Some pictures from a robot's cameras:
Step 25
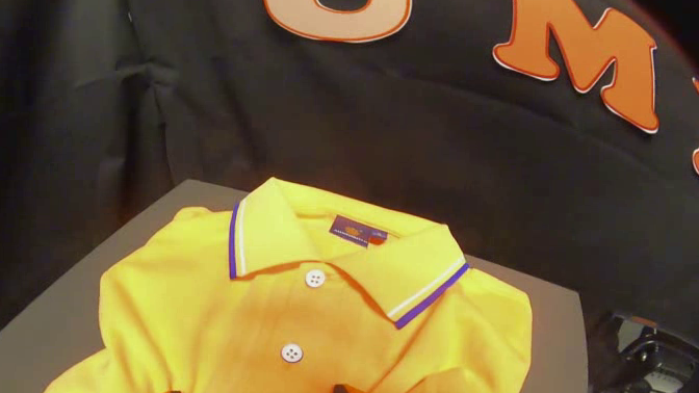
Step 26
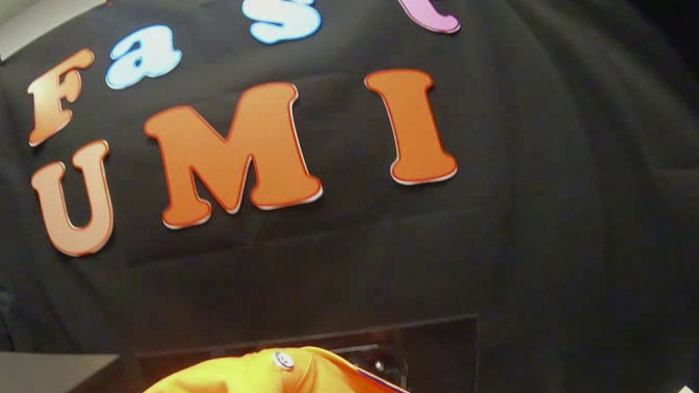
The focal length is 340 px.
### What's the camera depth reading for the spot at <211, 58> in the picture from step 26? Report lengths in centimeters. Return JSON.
{"result_cm": 79.9}

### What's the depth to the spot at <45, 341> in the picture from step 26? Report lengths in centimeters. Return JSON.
{"result_cm": 65.6}

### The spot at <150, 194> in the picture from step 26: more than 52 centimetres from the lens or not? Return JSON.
{"result": true}

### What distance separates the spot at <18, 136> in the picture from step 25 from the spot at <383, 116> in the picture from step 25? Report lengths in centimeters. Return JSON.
{"result_cm": 82.6}

